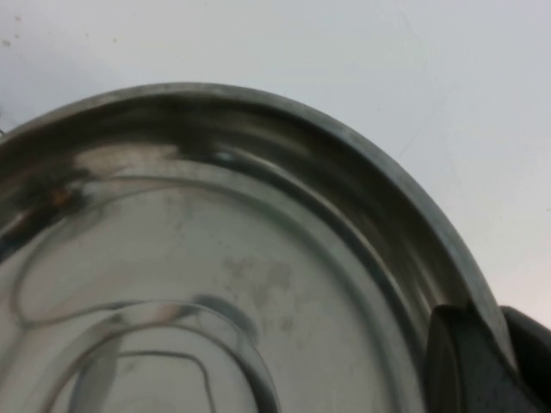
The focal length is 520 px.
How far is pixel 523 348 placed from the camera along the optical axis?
94 millimetres

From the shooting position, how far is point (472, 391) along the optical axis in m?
0.08

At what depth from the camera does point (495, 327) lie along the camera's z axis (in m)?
0.10

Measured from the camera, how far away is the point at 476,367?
84mm

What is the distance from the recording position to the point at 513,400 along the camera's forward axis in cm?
7.5

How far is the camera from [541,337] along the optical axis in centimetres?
9.4

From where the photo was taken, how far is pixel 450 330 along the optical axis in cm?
9.9

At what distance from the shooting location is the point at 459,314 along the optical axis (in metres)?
0.11
